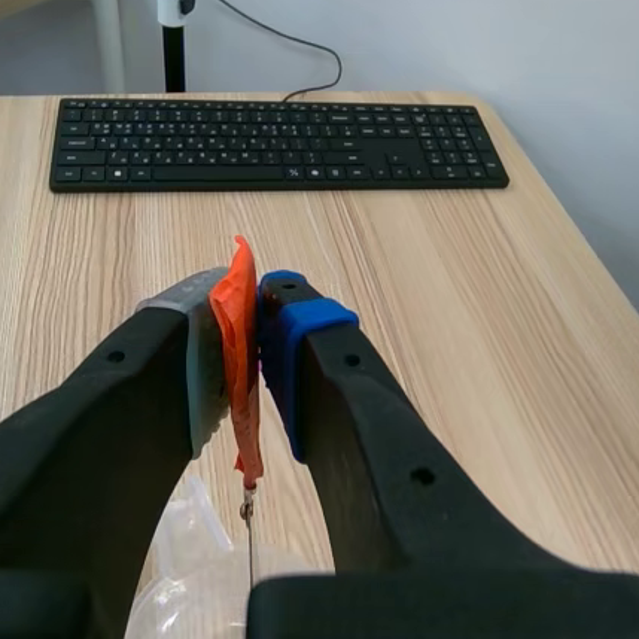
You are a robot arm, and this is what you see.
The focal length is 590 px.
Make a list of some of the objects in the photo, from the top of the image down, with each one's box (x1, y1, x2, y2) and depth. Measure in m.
- black keyboard: [51, 98, 509, 192], 0.505 m
- clear plastic bag: [125, 477, 311, 639], 0.306 m

